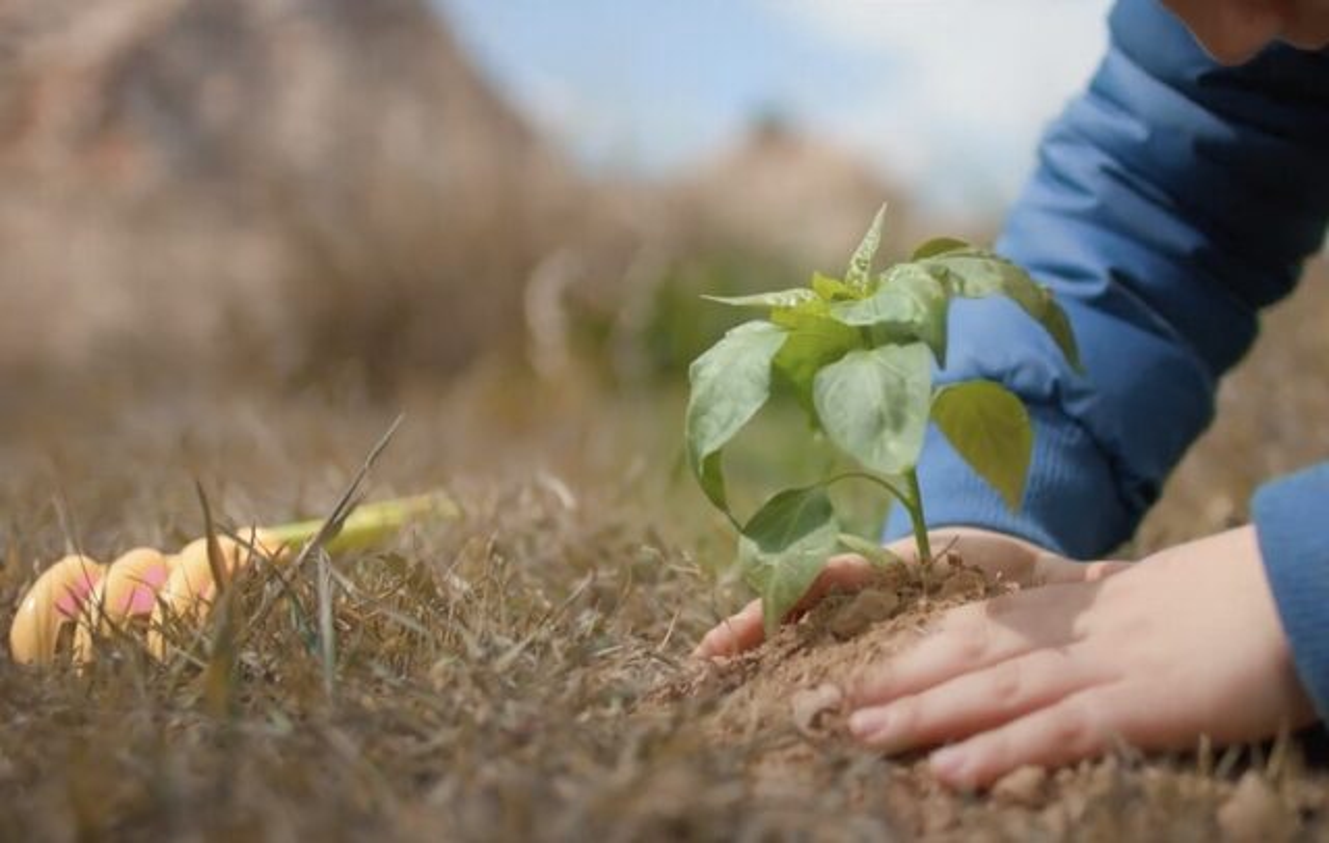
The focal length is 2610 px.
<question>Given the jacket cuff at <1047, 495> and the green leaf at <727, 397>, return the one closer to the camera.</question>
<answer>The green leaf.</answer>
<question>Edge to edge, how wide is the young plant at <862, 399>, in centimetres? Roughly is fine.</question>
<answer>About 11cm.</answer>
